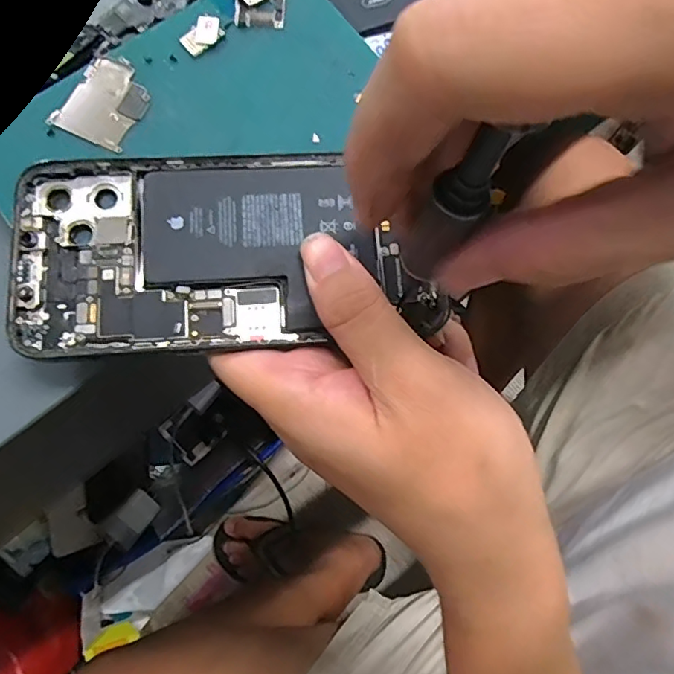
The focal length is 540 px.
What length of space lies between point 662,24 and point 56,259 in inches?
7.73

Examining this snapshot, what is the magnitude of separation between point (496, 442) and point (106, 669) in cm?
40.8

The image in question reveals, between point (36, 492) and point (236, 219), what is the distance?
21.96 inches

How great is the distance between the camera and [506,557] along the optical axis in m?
0.173

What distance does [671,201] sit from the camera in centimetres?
11.7

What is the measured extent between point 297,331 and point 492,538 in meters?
0.096

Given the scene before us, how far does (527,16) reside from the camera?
0.283 ft

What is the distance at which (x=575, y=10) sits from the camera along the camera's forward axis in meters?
0.084

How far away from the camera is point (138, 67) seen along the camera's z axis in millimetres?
227

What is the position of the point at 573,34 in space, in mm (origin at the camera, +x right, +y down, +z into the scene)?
(38, -48, 85)

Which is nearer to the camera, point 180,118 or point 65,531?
point 180,118

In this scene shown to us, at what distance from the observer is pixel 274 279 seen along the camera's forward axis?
20.2 cm

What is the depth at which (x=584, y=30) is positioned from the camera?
85mm

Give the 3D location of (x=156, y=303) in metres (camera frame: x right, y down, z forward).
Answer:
(-0.066, -0.012, 0.197)

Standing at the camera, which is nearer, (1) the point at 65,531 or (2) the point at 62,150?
(2) the point at 62,150

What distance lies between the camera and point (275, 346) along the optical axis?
196 mm

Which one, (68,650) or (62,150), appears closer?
(62,150)

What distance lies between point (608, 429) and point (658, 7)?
43.6 centimetres

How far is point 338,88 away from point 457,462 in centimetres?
16.3

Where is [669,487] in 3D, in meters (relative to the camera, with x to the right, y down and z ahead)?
(0.193, 0.087, 0.311)

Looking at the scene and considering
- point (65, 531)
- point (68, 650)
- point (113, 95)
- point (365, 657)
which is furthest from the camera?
point (68, 650)

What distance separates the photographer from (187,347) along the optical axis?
193mm

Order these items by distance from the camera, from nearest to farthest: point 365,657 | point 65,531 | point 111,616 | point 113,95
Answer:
point 113,95 < point 365,657 < point 65,531 < point 111,616
